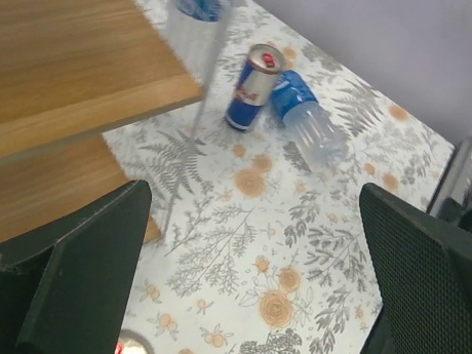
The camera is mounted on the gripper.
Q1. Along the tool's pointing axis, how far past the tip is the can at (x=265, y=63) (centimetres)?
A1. 33.4 centimetres or so.

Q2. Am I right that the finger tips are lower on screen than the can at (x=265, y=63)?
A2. Yes.

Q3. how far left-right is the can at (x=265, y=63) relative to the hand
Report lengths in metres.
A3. For the can at (x=265, y=63): 0.012 metres to the right.

